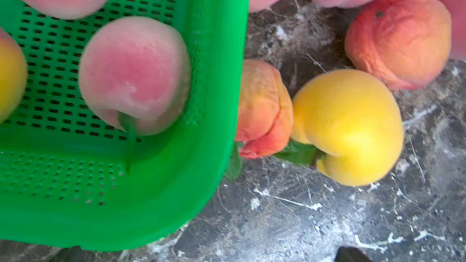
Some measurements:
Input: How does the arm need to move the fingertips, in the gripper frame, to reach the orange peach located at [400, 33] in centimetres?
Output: right by 14.3 cm, up by 3.6 cm and forward by 14.7 cm
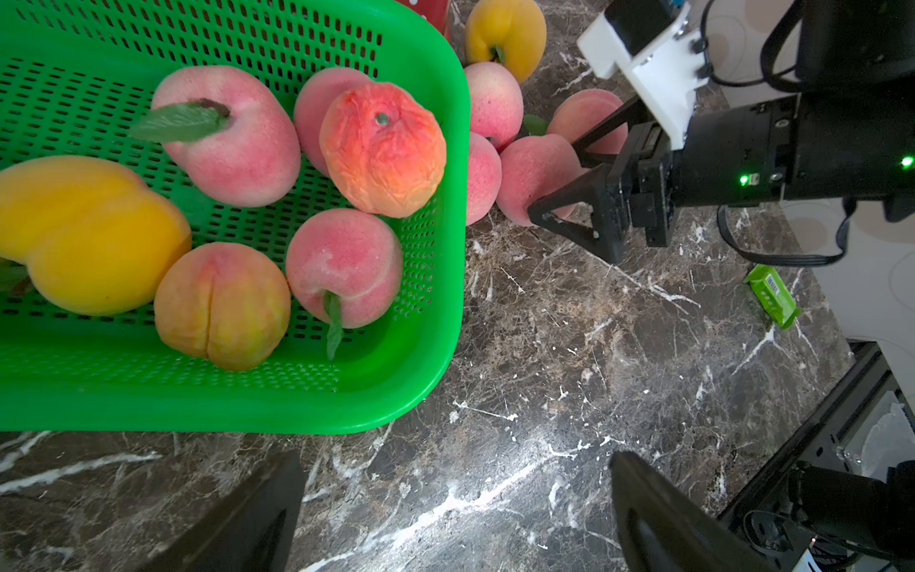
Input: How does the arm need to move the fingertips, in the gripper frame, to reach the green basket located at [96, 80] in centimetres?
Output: left by 27.1 cm, up by 10.9 cm and forward by 22.0 cm
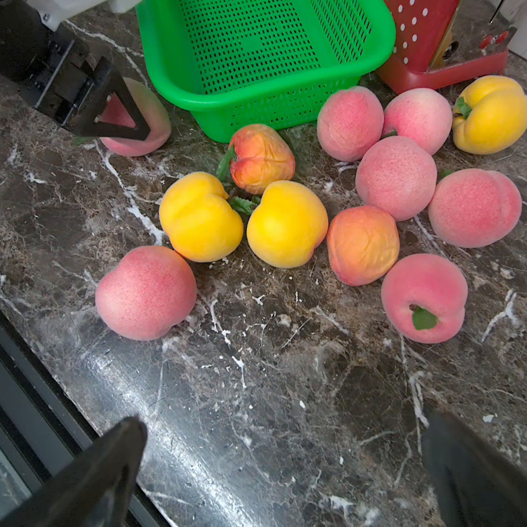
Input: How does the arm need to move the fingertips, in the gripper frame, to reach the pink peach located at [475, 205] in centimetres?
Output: right by 17.7 cm, up by 0.6 cm and forward by 21.4 cm
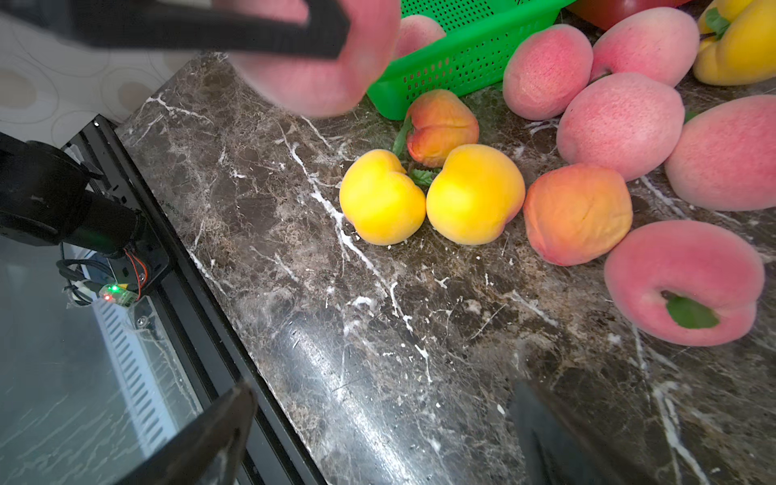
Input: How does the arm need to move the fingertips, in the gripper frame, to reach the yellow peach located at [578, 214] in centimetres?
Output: right by 13.6 cm, up by 1.6 cm and forward by 12.0 cm
